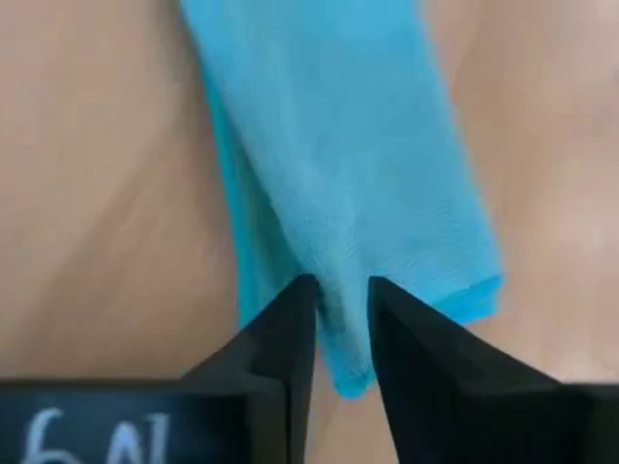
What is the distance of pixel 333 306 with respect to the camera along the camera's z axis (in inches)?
5.28

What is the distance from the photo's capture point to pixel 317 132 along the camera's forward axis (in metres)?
0.153

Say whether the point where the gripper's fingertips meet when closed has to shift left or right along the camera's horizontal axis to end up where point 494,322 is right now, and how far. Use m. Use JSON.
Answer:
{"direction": "right", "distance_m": 0.075}

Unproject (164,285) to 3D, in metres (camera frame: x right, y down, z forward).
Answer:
(-0.042, 0.016, 0.121)

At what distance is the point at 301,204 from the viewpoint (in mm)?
140

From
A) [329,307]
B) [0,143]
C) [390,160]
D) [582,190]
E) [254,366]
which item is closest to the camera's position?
[254,366]

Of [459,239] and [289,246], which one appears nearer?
[289,246]

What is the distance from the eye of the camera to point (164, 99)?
0.430ft

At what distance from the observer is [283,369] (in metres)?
0.061

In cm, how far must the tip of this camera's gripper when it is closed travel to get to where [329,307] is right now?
2.5

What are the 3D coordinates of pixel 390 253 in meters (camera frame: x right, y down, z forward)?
(0.031, 0.008, 0.160)

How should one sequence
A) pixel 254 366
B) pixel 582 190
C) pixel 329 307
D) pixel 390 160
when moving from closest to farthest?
pixel 254 366 → pixel 329 307 → pixel 390 160 → pixel 582 190

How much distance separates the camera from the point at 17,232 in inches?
4.14

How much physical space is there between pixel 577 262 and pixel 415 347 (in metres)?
0.209

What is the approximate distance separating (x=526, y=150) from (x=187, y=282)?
197mm

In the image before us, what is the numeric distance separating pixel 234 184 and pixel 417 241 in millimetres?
76

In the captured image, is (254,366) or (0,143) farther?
(0,143)

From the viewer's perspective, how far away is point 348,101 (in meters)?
0.162

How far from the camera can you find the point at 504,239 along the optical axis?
8.08 inches

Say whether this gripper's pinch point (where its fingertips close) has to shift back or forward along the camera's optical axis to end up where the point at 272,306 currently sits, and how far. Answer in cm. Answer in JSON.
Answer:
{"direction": "back", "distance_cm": 2.4}

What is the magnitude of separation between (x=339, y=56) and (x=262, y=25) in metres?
0.032

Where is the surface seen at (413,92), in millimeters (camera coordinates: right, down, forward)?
(43, -59, 175)

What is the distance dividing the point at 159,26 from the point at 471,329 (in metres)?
0.169

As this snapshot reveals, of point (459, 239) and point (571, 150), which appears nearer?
point (459, 239)

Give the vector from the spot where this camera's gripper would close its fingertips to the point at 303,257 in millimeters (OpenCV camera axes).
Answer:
(-11, -11, 24)

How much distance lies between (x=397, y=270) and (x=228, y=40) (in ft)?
0.333

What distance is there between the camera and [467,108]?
8.23 inches
